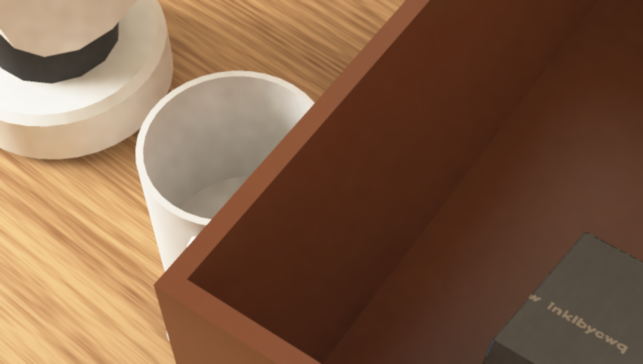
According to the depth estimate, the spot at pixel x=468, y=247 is 53.2cm from the camera.
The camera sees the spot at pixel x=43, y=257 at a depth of 53.7cm.
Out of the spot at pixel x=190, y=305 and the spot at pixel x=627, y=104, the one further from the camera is the spot at pixel x=627, y=104.
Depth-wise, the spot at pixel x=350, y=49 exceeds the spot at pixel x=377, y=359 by 10.8cm.
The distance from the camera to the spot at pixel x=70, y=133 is 54.9cm.
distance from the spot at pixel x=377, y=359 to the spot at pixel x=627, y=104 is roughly 19.3cm
